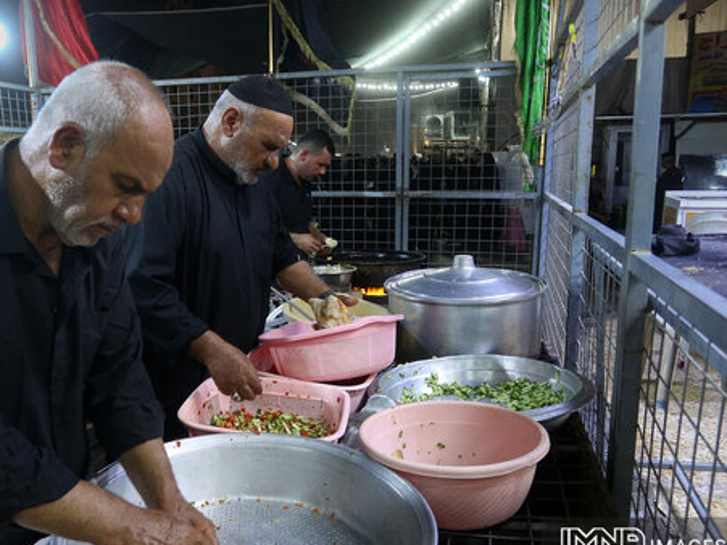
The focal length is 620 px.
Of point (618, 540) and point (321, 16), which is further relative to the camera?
point (321, 16)

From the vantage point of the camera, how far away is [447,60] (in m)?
12.4

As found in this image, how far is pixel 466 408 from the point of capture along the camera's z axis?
73.5 inches

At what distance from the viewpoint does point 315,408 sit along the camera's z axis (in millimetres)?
2107

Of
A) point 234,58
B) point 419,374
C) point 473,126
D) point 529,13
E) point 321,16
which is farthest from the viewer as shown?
point 234,58

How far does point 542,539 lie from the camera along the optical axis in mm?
1546

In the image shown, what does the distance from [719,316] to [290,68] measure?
561 centimetres

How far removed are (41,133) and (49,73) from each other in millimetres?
6441

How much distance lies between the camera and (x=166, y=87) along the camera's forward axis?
6957 mm

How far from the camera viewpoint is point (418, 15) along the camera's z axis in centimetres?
857

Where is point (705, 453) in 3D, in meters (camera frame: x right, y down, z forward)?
(1.97, 1.06, 3.76)

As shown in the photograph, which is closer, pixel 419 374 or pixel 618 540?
pixel 618 540

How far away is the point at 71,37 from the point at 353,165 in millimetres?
3408

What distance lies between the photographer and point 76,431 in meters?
1.63

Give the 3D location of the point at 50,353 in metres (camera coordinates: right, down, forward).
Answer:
(-0.78, 0.20, 1.46)

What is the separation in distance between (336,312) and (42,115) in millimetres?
1463

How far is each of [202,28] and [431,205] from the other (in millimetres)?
4490

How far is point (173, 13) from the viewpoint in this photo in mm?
7801

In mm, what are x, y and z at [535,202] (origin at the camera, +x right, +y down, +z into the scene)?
(1385, -564, 5210)

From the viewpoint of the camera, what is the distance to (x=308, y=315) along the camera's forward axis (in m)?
3.09

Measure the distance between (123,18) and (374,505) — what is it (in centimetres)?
827

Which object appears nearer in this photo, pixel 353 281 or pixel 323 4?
pixel 353 281

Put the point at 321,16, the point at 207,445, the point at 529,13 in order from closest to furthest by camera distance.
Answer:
the point at 207,445 → the point at 529,13 → the point at 321,16
